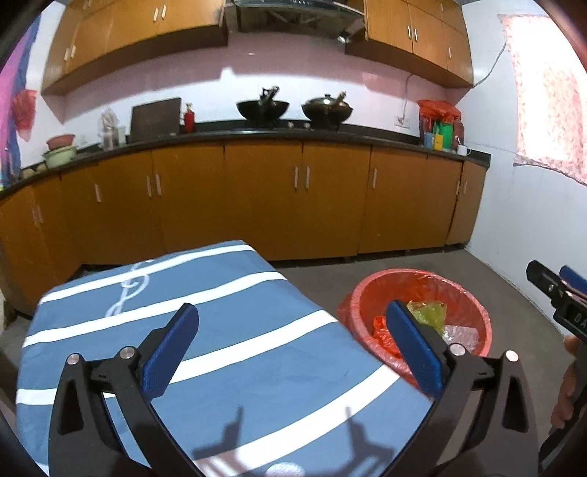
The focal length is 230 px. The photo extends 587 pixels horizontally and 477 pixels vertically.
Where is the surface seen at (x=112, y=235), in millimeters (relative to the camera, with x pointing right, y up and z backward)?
(-1065, 20, -1021)

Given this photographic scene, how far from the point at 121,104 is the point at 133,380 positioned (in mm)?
1986

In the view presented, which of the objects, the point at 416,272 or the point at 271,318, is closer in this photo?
the point at 271,318

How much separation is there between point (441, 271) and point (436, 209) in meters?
0.43

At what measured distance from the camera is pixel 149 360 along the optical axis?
6.0 cm

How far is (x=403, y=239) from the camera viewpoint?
1.38 meters

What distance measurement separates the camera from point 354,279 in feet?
4.08

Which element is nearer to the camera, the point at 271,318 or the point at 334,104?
the point at 271,318

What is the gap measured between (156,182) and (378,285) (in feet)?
3.56

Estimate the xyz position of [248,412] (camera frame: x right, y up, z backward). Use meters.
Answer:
(-0.047, -0.183, -0.184)

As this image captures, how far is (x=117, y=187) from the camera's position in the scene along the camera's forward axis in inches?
36.44

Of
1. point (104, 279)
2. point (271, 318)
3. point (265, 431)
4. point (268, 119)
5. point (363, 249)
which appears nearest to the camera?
point (265, 431)

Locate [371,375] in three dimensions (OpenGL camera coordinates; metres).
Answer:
(0.095, -0.165, -0.226)

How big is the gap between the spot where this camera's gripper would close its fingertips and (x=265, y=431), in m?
0.16

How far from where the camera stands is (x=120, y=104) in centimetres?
112.5

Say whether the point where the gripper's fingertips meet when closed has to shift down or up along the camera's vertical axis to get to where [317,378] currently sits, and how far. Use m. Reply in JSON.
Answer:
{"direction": "down", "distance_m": 0.129}

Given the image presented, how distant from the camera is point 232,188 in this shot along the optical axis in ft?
3.49

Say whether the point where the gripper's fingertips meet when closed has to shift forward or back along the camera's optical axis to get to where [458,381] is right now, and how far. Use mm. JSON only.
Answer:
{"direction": "back", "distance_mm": 85}

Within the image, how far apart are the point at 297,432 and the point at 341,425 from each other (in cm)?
4.6

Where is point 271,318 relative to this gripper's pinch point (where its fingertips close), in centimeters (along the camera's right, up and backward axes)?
(-3.1, -8.2, -18.8)

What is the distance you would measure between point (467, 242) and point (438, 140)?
35.58 inches

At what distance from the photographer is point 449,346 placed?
62 mm

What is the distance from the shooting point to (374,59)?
50.37 inches

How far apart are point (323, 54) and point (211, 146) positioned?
3.805 feet

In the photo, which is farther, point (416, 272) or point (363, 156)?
point (363, 156)

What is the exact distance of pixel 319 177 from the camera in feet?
3.66

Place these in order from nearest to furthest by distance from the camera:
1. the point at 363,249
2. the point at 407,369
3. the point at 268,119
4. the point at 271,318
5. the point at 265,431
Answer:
1. the point at 265,431
2. the point at 407,369
3. the point at 271,318
4. the point at 268,119
5. the point at 363,249
